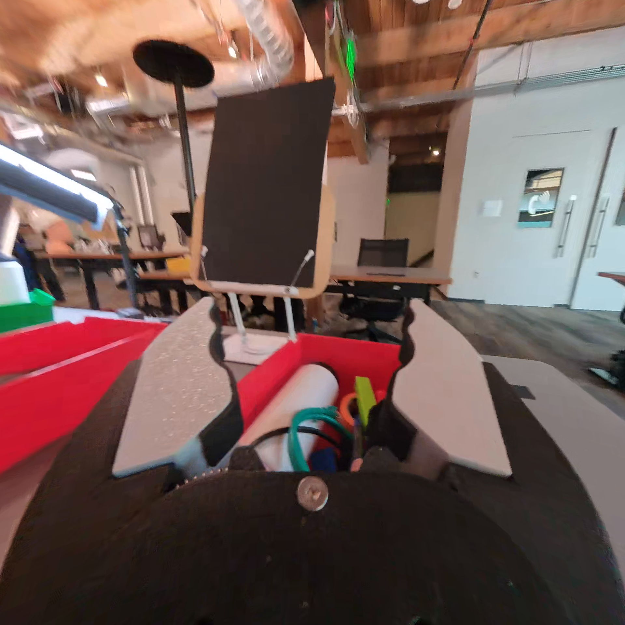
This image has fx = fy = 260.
nearer item, the surface at 318,359 vs the surface at 503,156	the surface at 318,359
nearer item, the surface at 27,263 vs the surface at 381,45	the surface at 27,263
nearer item, the surface at 83,360 vs the surface at 61,298	the surface at 83,360
depth reading for the surface at 549,316	3.52 meters
the surface at 503,156–the surface at 318,359 distance	4.86 meters
the surface at 549,316 → the surface at 381,45 length	4.10 meters
